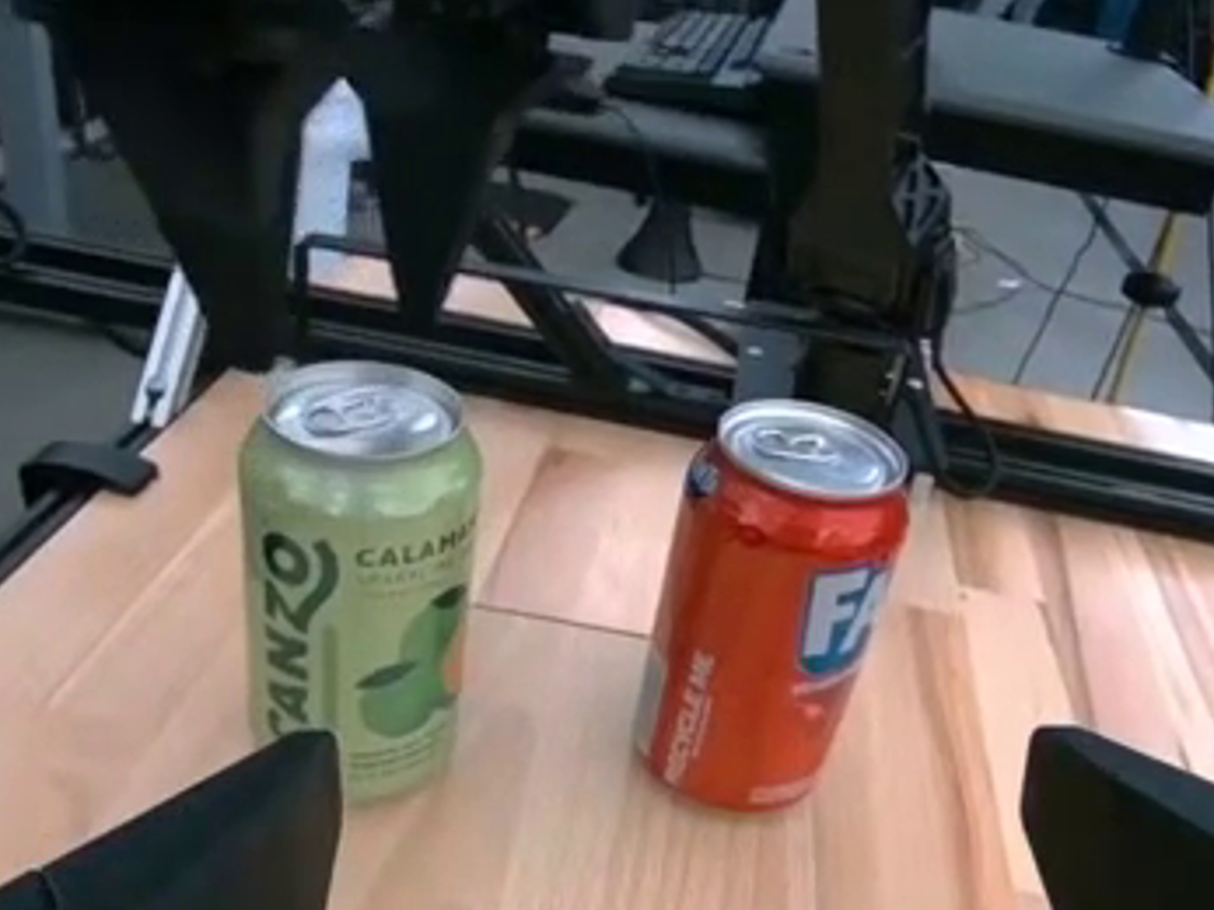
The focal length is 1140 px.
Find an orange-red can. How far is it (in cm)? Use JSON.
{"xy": [795, 502], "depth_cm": 30.3}
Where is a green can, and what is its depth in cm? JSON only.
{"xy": [362, 460], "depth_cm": 29.0}
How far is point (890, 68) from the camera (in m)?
0.504
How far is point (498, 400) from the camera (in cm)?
68.8
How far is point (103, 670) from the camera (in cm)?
44.7
